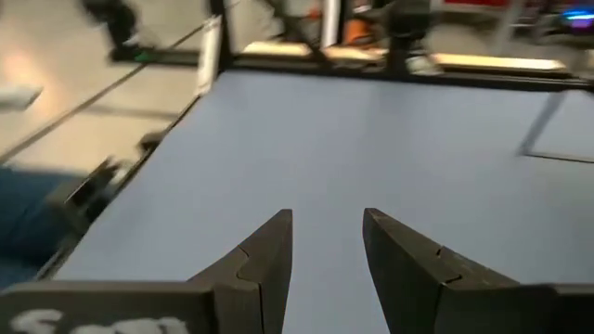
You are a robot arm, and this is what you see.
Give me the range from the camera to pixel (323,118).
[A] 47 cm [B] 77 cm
A

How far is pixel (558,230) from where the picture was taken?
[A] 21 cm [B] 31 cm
B

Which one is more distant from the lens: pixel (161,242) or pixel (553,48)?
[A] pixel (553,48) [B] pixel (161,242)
A

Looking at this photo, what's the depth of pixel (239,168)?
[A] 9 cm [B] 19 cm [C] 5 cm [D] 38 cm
D

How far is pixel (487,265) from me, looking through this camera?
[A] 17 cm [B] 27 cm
B

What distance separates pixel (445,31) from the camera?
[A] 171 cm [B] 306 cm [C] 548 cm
B

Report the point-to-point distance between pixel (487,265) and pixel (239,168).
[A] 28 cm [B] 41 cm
A

